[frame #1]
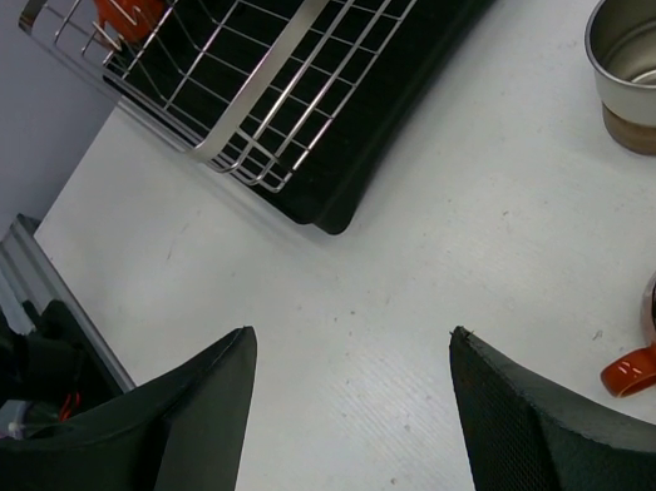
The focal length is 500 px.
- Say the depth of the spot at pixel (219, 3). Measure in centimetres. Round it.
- 50 centimeters or so.
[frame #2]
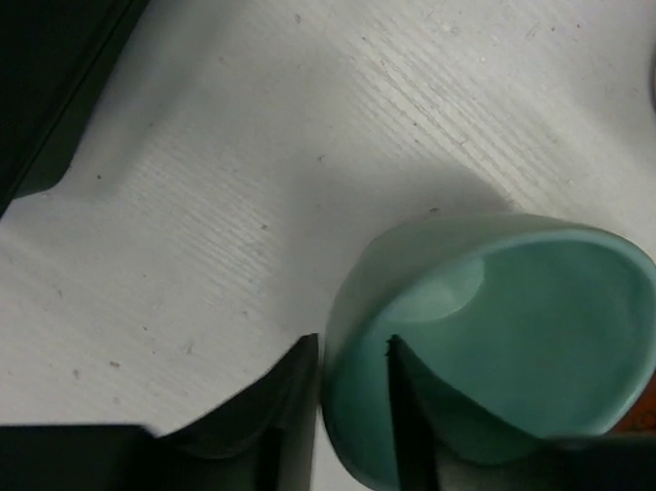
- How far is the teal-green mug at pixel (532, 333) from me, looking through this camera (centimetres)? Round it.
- Maybe 16 centimeters.
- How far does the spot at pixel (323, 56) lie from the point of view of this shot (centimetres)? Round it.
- Its depth is about 16 centimeters.
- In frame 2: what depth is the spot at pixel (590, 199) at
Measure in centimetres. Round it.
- 17 centimeters from the camera.
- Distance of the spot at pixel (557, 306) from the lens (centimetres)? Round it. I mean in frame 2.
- 15 centimeters.
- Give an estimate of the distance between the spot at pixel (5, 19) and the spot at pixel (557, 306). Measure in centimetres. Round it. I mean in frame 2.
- Just about 16 centimeters.
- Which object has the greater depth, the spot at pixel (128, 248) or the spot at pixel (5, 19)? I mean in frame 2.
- The spot at pixel (128, 248) is more distant.
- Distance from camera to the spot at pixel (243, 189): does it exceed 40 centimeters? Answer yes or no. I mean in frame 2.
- No.
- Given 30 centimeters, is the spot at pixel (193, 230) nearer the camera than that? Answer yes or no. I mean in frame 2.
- Yes.
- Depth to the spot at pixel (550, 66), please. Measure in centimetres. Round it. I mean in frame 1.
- The spot at pixel (550, 66) sits about 35 centimeters away.
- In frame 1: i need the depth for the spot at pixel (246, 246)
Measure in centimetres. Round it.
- About 46 centimeters.
